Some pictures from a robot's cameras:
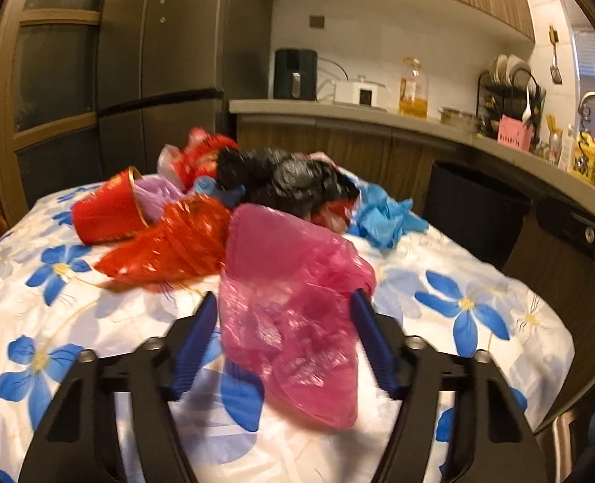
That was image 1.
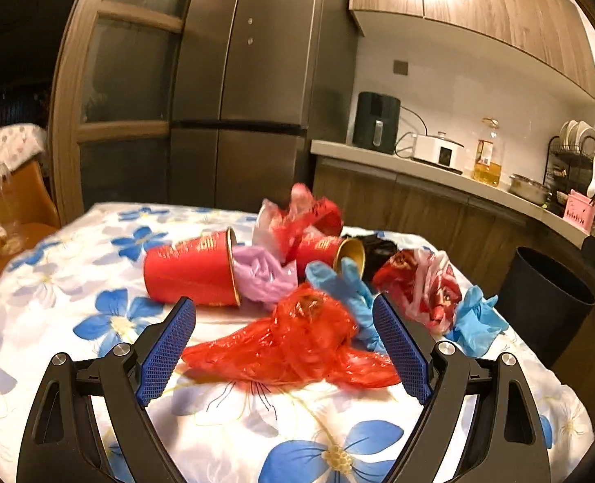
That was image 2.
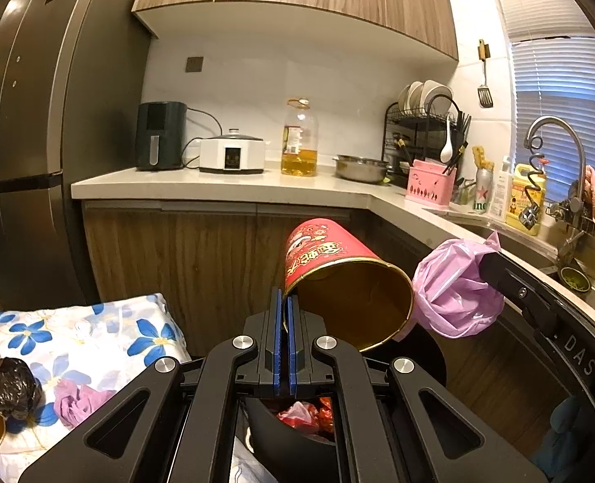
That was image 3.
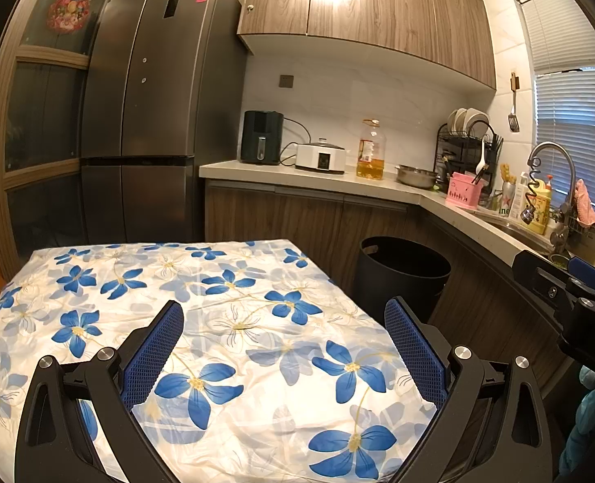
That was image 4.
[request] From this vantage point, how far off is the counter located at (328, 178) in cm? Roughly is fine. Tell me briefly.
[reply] The depth is 101 centimetres.
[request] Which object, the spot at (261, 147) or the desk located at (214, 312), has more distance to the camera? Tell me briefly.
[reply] The spot at (261, 147) is the more distant one.
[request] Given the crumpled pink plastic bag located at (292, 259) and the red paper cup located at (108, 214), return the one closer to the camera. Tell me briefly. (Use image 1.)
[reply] The crumpled pink plastic bag is closest.
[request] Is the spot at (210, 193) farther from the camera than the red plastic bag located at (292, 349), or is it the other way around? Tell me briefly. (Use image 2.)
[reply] That would be the spot at (210, 193).
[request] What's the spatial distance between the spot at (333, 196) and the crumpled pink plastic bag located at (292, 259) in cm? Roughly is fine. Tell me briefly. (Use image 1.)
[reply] About 9 centimetres apart.
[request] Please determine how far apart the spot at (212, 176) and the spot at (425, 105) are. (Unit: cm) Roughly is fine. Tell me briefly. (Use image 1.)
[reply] About 124 centimetres.
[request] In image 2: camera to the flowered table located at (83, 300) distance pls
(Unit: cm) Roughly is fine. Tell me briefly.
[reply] Somewhere near 17 centimetres.
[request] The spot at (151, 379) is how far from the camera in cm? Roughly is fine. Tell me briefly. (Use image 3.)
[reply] It's 6 centimetres away.
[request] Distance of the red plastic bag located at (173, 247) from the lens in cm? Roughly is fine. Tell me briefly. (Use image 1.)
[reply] 17 centimetres from the camera.
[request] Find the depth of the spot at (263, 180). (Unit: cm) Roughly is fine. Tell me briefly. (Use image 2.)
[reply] The depth is 91 centimetres.
